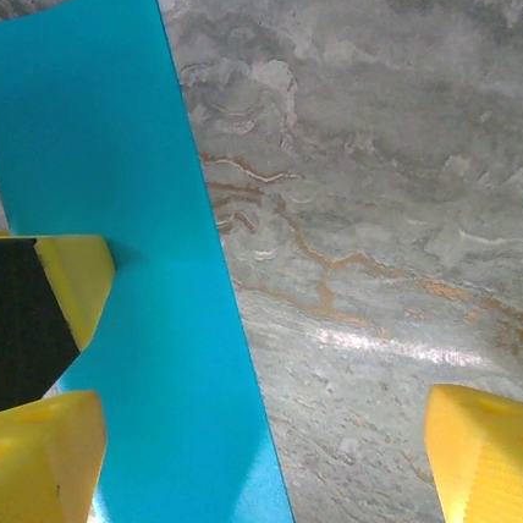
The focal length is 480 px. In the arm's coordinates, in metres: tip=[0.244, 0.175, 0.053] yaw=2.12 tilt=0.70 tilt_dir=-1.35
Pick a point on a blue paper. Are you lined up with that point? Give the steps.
Blue paper: at (75, 86)
Spot straight below the gripper: (359, 337)
Offset right in the picture ≈ -0.107 m
Offset up in the picture ≈ 0.069 m
Picture right, in the arm's axes = (cos(yaw), sin(yaw)) = (cos(2.12), sin(2.12)) = (-0.522, 0.853)
Picture up, in the arm's axes = (-sin(yaw), cos(yaw)) = (-0.853, -0.522)
Move = offset right × picture right + offset up × picture up = -0.107 × (-0.522, 0.853) + 0.069 × (-0.853, -0.522) = (-0.003, -0.127) m
Target = tip + move = (0.244, 0.175) + (-0.003, -0.127) = (0.241, 0.048) m
Distance to move = √((-0.003)² + (-0.127)²) = 0.127 m
Lined up (within 0.02 m)? 0.127 ≥ 0.02, so no
